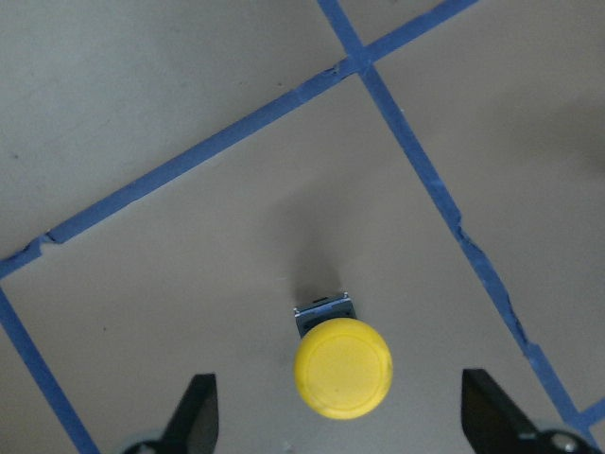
the point at <219, 46> range from camera:
24.6 centimetres
lens-to-point at <577, 282> distance:
24.5 centimetres
camera depth of the point at <53, 412>:
24.5 centimetres
distance from camera to the point at <209, 198>:
24.6 centimetres
